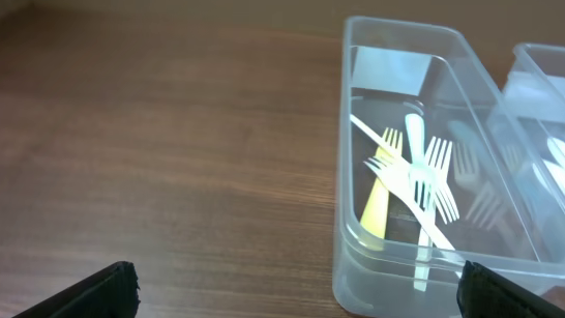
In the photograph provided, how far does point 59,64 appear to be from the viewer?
1.511 ft

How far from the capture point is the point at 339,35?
578 millimetres

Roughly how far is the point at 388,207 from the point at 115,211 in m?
0.236

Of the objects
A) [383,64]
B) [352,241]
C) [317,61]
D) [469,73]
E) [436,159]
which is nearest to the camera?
[352,241]

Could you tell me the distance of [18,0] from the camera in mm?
598

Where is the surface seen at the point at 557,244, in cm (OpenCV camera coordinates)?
(15.3, 4.8, 17.7)

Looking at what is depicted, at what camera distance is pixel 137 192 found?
303 millimetres

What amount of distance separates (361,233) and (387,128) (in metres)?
0.250

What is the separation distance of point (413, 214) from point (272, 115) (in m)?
0.193

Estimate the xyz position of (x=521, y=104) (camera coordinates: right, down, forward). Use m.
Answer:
(0.256, -0.059, 0.345)

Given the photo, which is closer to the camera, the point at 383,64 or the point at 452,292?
the point at 452,292

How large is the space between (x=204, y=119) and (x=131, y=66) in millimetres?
162

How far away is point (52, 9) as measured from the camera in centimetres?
60.0

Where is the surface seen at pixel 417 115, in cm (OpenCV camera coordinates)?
(16.6, -5.3, 40.5)

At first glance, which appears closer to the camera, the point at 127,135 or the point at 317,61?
the point at 127,135

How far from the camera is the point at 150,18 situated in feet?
1.947

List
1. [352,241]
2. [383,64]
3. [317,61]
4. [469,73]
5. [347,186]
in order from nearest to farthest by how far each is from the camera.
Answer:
[352,241], [347,186], [469,73], [383,64], [317,61]

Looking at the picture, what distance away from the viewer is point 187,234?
0.273 meters

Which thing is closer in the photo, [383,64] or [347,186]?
[347,186]

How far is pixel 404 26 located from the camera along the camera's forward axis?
374 millimetres

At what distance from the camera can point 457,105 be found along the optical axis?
34.4 centimetres

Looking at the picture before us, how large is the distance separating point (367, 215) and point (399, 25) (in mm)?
229

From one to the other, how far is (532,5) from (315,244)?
0.527m
